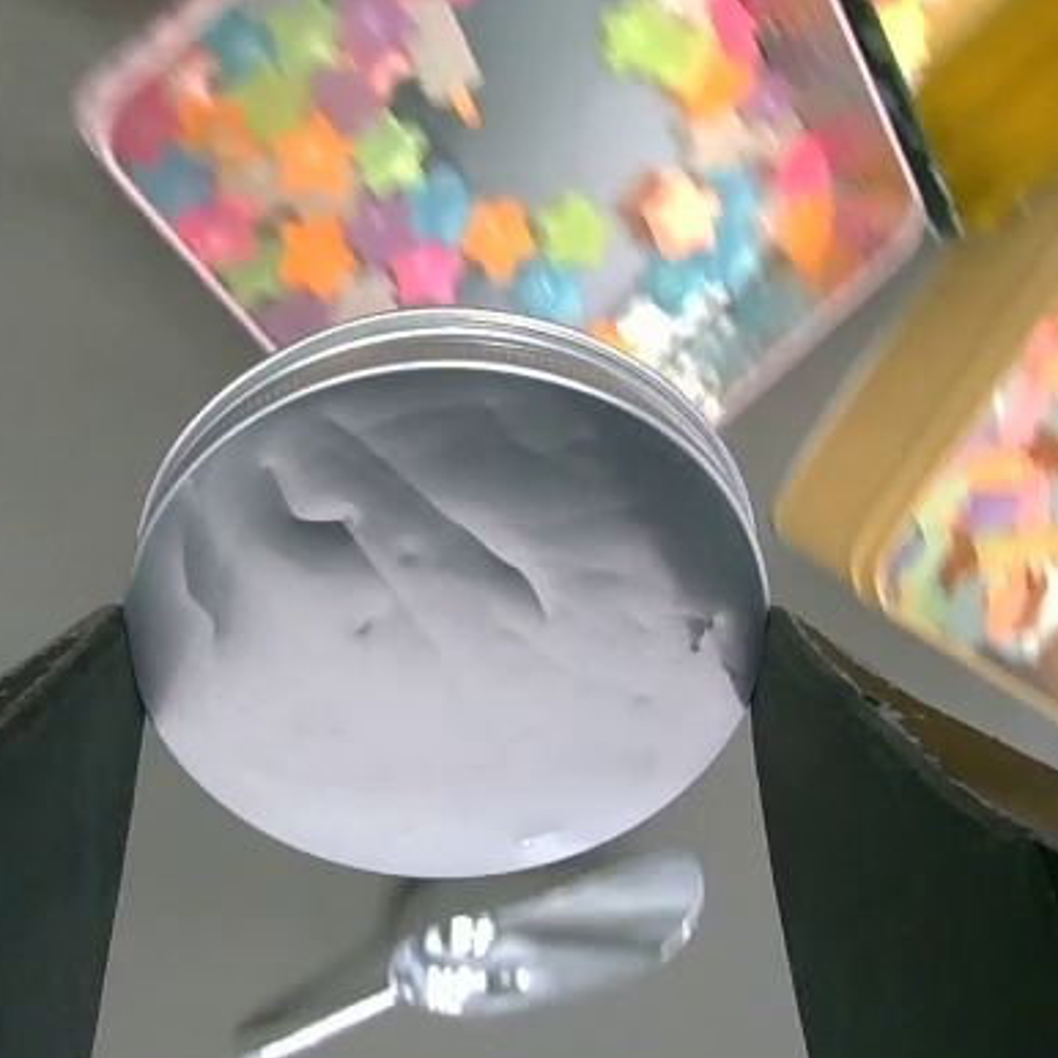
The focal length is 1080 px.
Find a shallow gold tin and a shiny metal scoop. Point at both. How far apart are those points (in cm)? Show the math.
Shallow gold tin: pixel (1042, 53), depth ≈ 36.6 cm
Shiny metal scoop: pixel (604, 930), depth ≈ 37.3 cm
Difference across the image ≈ 33.9 cm
Depth difference = 37.3 − 36.6 = 0.7 cm
Straight-line distance = √(difference across the image² + depth difference²) = √(33.9² + 0.7²) = 33.9 cm
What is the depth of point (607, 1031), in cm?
49.1
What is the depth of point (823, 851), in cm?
11.6
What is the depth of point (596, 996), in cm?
47.8
